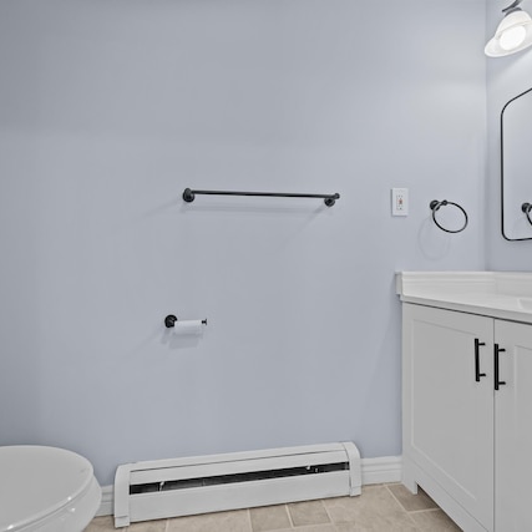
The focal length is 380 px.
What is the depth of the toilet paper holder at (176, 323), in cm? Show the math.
Edges: (163, 321), (207, 319)
Physical span ≈ 16.8 cm
Span in pixels = √((207 − 163)² + (321 − 319)²) = 44 px
Distance = focal length × physical span / span in pixels = 380 × 16.8 / 44 = 145.1 cm
